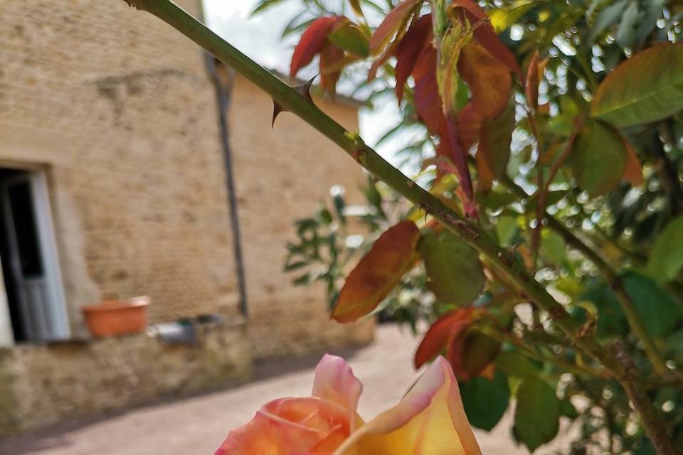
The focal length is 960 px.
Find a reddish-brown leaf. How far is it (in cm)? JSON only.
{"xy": [378, 272], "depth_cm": 45.2}
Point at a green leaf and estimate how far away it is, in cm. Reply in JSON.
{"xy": [597, 158], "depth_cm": 50.8}
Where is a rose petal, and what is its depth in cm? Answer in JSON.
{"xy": [337, 384], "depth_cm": 37.6}
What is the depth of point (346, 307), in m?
0.45
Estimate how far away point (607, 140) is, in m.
0.50
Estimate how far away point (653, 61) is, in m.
0.47
